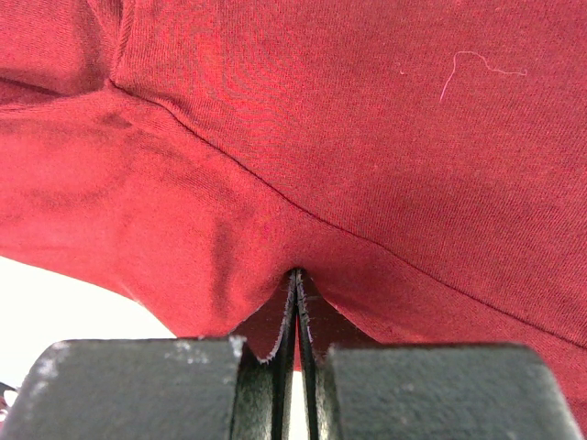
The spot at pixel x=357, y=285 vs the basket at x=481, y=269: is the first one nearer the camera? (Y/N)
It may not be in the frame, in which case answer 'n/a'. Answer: n/a
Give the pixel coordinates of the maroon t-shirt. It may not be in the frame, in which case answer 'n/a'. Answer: x=321, y=119
